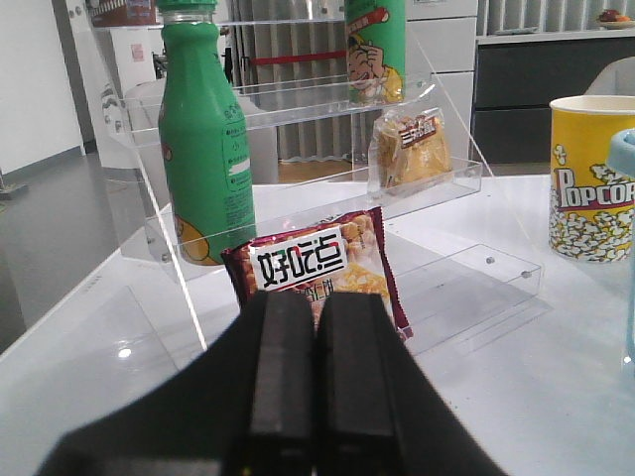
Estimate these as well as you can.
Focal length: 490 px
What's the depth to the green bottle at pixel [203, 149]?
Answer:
approximately 357 millimeters
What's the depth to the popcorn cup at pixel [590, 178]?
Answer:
approximately 533 millimeters
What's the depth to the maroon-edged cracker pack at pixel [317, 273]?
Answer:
approximately 377 millimeters
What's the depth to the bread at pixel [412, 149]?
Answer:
approximately 485 millimeters
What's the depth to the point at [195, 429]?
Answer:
approximately 65 millimeters
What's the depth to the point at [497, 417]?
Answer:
approximately 356 millimeters
